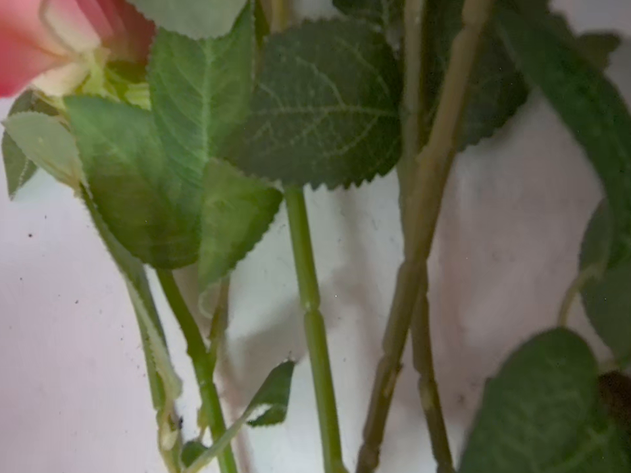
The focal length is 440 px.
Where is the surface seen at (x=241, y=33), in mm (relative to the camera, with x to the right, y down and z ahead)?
(-17, -45, 110)

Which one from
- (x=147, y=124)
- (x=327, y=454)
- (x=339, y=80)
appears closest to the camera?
(x=339, y=80)

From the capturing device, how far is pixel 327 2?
0.381 feet

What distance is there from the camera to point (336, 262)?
0.119m

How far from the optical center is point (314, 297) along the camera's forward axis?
4.33 inches

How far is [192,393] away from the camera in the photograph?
15.5 centimetres

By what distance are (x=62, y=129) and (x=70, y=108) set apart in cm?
2.8

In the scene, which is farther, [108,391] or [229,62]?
[108,391]

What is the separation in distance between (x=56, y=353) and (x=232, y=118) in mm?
146

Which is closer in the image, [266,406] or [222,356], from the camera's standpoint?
[266,406]

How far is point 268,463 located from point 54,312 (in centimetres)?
12.1

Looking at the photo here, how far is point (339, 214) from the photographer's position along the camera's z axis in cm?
11.8

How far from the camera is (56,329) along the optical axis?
203mm

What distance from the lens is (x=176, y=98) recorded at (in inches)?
4.89

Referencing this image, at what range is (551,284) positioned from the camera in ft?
0.288

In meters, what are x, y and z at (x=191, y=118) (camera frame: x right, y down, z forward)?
(-0.032, -0.029, 0.124)

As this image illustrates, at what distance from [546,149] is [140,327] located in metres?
0.137

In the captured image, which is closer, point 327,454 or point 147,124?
point 327,454

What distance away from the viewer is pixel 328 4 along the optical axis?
116 millimetres

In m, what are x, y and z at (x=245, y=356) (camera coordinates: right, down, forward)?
(-0.021, 0.035, 0.140)

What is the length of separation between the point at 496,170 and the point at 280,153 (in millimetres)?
47

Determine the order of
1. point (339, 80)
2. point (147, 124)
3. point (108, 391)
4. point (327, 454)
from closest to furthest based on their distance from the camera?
point (339, 80) < point (327, 454) < point (147, 124) < point (108, 391)
